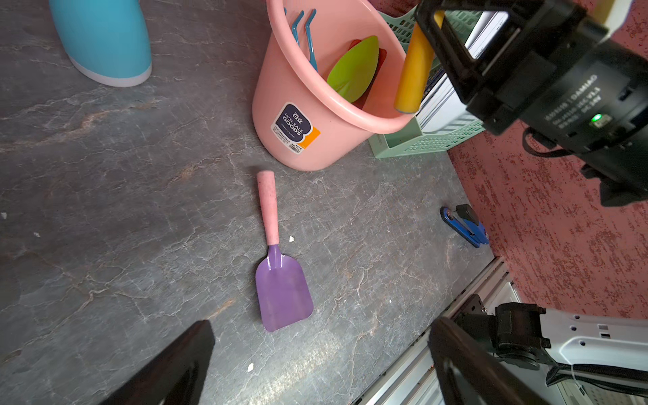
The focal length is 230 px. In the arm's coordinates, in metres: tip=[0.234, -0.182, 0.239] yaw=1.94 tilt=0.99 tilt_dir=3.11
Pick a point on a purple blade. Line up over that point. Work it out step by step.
Purple blade: pixel (282, 289)
Where the gripper would land: (224, 315)
Error right in the image ~ 0.068 m
Error up in the image ~ 0.029 m
Image right, in the arm's axes = (cos(yaw), sin(yaw)) = (cos(1.94), sin(1.94)) = (-0.361, 0.933)
Image up, in the arm's axes = (-sin(yaw), cos(yaw)) = (-0.933, -0.361)
Move = error right * image right + error up * image up = 0.068 * (-0.361, 0.933) + 0.029 * (-0.933, -0.361) = (-0.052, 0.053) m
New position = tip + move = (0.234, -0.182) + (-0.052, 0.053) = (0.182, -0.129) m
Length of the move = sqrt((-0.052)**2 + 0.053**2) = 0.074 m
Lined up before the move (within 0.02 m)? 0.074 >= 0.02, so no
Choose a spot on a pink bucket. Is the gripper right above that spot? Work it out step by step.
Pink bucket: pixel (309, 125)
Where the gripper would land: (224, 315)
Error right in the image ~ 0.044 m
Error up in the image ~ 0.197 m
Image right, in the arm's axes = (cos(yaw), sin(yaw)) = (cos(1.94), sin(1.94)) = (-0.361, 0.933)
Image up, in the arm's axes = (-sin(yaw), cos(yaw)) = (-0.933, -0.361)
Move = error right * image right + error up * image up = 0.044 * (-0.361, 0.933) + 0.197 * (-0.933, -0.361) = (-0.200, -0.030) m
New position = tip + move = (0.234, -0.182) + (-0.200, -0.030) = (0.034, -0.212) m
Length of the move = sqrt((-0.200)**2 + (-0.030)**2) = 0.202 m
Lined up (within 0.02 m)? 0.202 >= 0.02, so no
